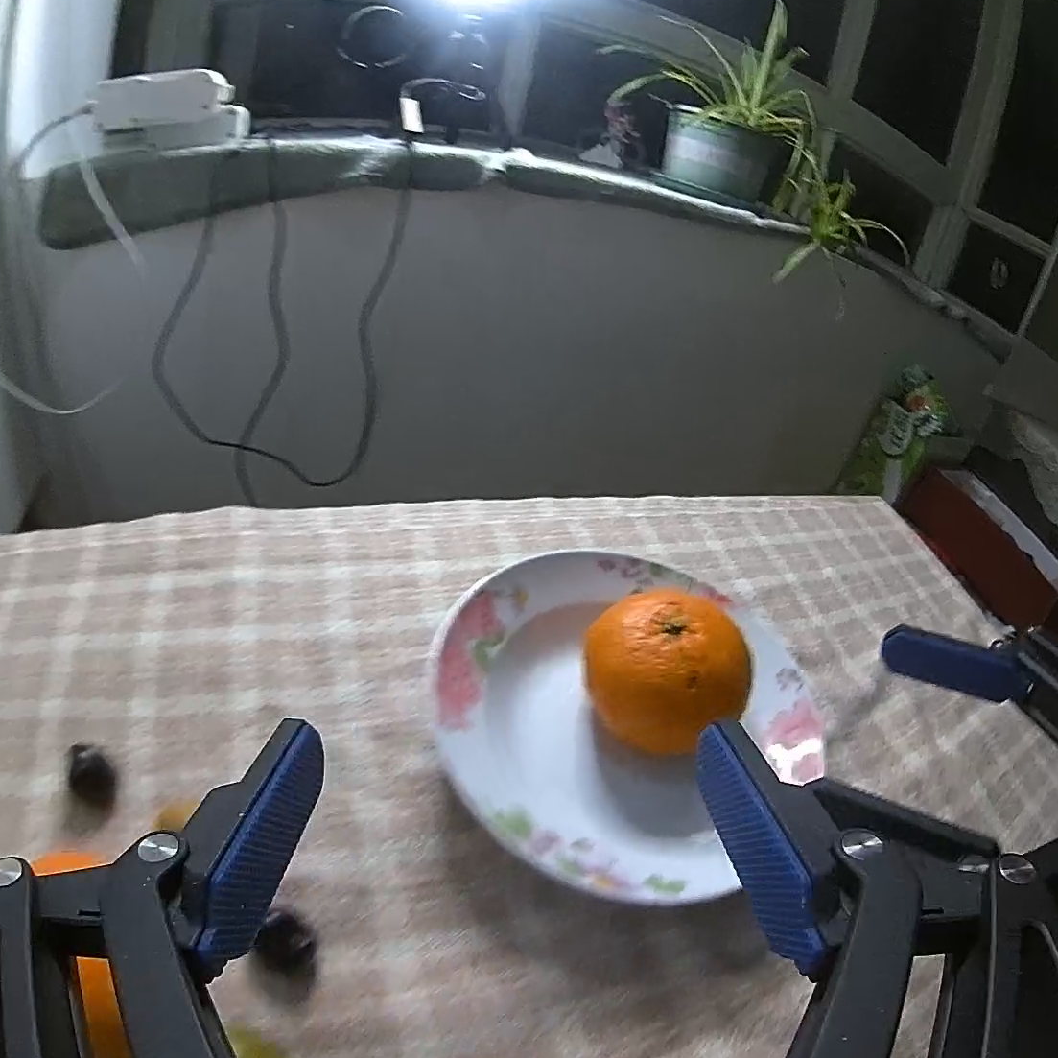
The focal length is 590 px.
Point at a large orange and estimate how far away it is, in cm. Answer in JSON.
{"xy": [667, 668], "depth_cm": 22.0}
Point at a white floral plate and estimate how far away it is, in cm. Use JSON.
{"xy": [511, 748], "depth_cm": 23.3}
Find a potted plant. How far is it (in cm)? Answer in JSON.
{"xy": [724, 138], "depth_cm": 52.0}
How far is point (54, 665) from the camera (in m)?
0.219
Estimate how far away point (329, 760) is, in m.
0.226
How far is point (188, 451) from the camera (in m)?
0.529
